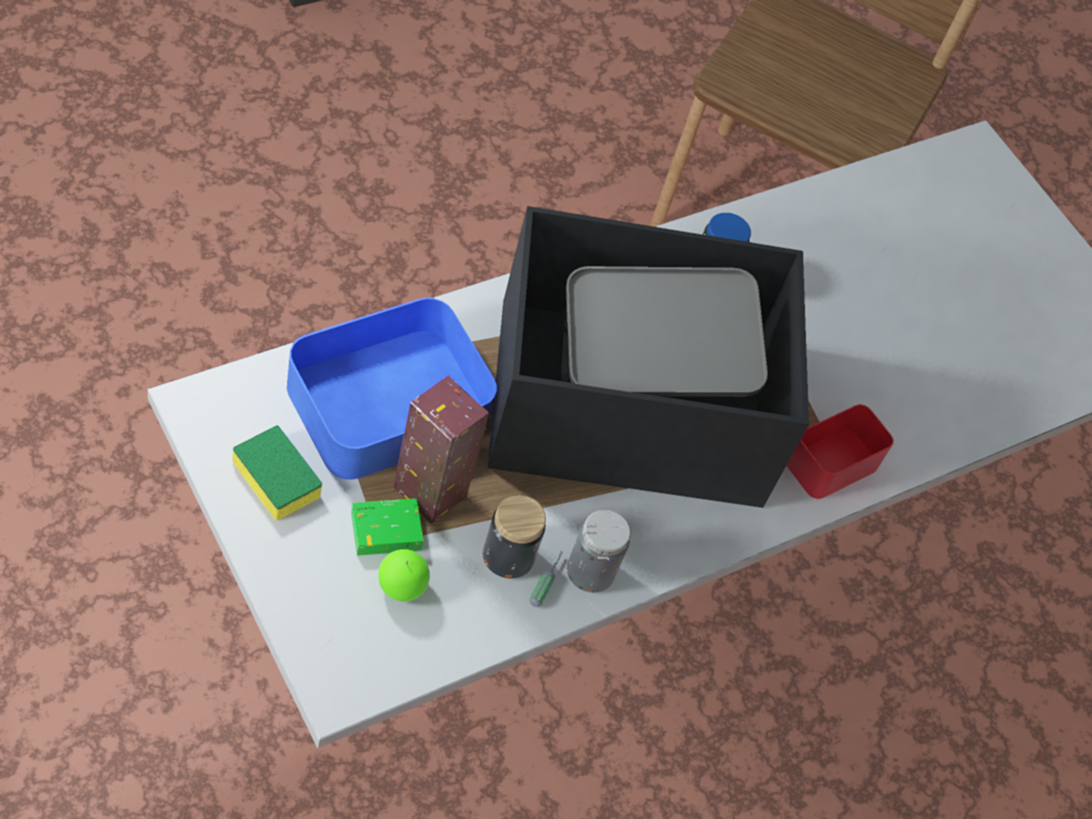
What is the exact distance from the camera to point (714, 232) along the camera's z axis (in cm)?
258.7

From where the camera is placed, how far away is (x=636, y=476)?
2.411m

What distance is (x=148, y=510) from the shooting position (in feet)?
10.605

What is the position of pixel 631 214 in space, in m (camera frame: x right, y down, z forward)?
(0.191, -0.438, 3.860)

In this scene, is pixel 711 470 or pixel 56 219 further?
pixel 56 219

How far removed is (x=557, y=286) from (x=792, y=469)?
43.6cm

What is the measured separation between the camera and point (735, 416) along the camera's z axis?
2276mm

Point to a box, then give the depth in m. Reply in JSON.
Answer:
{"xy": [439, 448], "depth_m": 2.209}

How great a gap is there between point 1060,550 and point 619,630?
97.6cm

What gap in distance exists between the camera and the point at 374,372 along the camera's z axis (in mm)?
2469

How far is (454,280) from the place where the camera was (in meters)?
3.666

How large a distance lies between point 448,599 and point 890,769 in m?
1.267

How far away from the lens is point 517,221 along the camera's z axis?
378.9 cm

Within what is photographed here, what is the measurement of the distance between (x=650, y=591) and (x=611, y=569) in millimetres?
97

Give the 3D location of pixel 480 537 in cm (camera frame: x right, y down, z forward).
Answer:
(-9.0, 17.5, 235.2)

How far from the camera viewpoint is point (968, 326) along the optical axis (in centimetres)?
272.2

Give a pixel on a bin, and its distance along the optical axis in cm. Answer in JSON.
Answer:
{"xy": [379, 380], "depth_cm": 246.2}

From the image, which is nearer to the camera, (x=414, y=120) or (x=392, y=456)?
(x=392, y=456)

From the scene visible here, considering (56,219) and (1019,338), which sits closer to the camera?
(1019,338)
